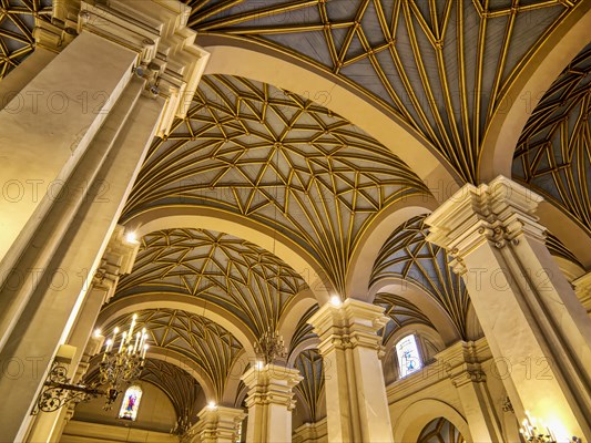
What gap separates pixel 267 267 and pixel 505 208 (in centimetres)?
831

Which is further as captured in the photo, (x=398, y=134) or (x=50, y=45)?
(x=398, y=134)

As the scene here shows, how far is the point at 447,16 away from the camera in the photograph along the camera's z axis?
731 cm

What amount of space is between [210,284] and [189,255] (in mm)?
1513

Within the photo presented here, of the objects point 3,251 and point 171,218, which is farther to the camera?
point 171,218

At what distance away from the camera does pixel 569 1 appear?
6.47 meters

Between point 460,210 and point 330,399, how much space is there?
511 cm

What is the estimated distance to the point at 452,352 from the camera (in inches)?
515

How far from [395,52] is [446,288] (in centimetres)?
835

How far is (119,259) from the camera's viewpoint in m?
8.87

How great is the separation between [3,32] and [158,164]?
12.6ft

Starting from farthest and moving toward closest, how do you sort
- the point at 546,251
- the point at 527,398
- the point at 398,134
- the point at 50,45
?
the point at 398,134 → the point at 546,251 → the point at 527,398 → the point at 50,45

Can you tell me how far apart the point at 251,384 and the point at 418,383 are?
6467 mm

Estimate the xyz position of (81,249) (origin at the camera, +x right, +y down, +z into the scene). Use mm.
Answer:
(-1666, 220, 3052)

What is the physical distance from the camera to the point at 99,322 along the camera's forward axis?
12759 millimetres

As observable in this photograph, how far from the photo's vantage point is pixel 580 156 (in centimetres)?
977

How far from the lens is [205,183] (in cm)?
1088

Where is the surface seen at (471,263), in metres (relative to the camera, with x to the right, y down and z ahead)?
(2.95, 0.70, 6.70)

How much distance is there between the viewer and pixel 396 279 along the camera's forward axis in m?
12.5

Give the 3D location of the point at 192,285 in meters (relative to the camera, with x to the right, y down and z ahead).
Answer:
(-3.74, 2.31, 14.29)

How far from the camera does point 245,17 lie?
6770 millimetres

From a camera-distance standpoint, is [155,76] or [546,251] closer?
[155,76]

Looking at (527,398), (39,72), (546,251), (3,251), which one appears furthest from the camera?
(546,251)
